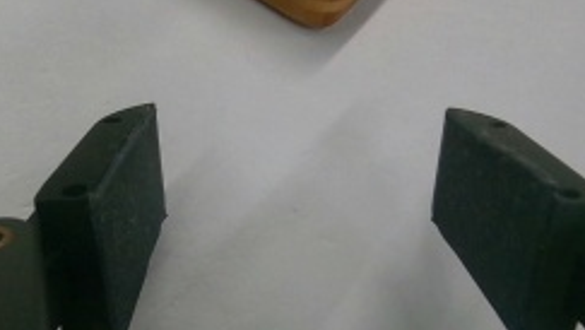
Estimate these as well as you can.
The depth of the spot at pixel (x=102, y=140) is 82 millimetres.
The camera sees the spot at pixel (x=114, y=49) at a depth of 131 millimetres.
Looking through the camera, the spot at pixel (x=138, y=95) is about 127 millimetres away.
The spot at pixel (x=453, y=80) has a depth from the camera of 145 millimetres.
